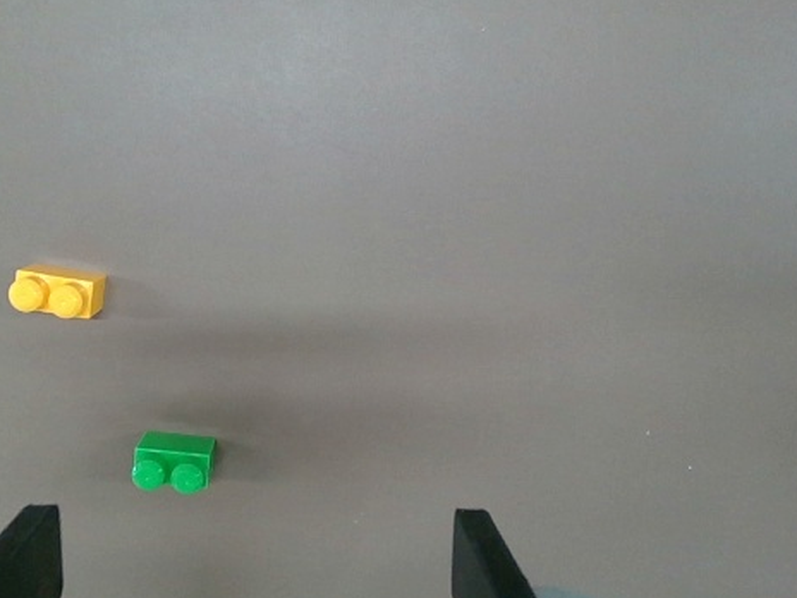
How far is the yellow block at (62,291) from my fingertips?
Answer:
40cm
